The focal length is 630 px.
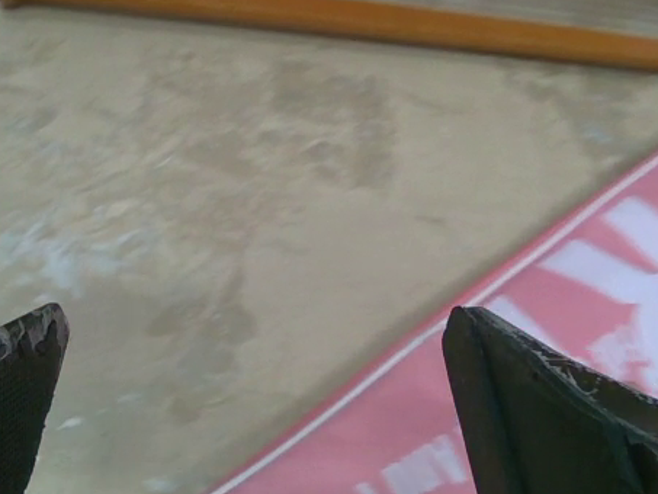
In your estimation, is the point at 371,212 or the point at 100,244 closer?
the point at 100,244

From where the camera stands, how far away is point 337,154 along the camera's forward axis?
0.334 metres

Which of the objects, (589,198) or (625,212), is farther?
(589,198)

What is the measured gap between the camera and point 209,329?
273 mm

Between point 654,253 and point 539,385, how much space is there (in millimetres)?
262

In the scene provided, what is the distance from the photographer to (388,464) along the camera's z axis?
0.871ft

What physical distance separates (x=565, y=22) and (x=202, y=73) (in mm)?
257

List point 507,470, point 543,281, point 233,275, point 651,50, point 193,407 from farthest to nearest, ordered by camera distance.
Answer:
point 651,50
point 543,281
point 233,275
point 193,407
point 507,470

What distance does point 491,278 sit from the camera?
0.315 m

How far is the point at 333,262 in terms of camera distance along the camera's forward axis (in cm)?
30.5

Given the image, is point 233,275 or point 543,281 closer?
point 233,275

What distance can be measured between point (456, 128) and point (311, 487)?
217mm

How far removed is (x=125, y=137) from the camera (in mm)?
301

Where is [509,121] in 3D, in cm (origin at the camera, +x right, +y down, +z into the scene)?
(11.0, -7.7, 38.3)

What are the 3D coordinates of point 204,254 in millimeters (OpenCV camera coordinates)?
(-58, 3, 287)

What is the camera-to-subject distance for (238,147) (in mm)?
318

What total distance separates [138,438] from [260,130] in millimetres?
164

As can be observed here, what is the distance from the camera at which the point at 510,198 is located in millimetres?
356

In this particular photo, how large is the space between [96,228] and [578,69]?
0.330 meters

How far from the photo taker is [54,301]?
258 millimetres

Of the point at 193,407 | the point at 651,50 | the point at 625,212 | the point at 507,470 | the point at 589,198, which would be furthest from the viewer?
the point at 651,50

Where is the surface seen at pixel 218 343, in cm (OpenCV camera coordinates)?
(-4.8, 4.2, 27.1)

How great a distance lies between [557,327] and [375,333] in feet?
0.276
